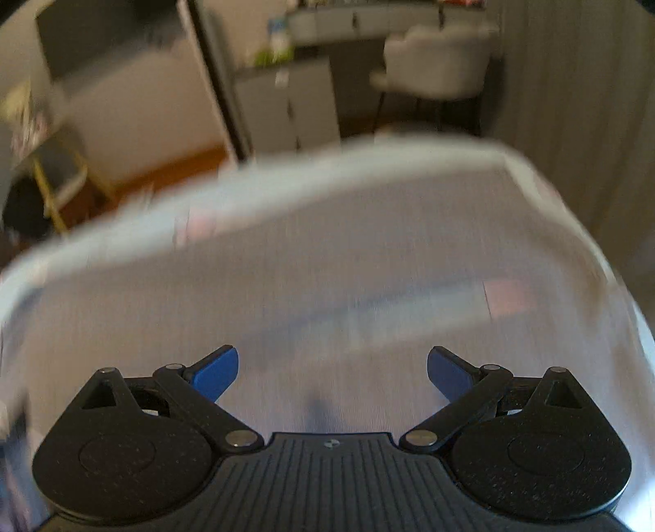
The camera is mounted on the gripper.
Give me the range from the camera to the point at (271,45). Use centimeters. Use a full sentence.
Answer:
The estimated depth of the point at (271,45) from the camera is 110.4 centimeters.
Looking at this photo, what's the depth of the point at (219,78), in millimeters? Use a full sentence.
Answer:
In this image, the depth of the point at (219,78) is roughly 1076 millimeters.
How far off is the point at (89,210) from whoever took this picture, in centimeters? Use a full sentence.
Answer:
From the lens, the point at (89,210) is about 136.2 centimeters away.
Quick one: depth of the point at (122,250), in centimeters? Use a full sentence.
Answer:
The camera is separated from the point at (122,250) by 37.0 centimeters.
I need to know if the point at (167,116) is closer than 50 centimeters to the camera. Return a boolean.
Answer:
false
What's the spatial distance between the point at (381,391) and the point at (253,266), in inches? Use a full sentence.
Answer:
The distance separating the point at (381,391) and the point at (253,266) is roughly 6.3 inches.
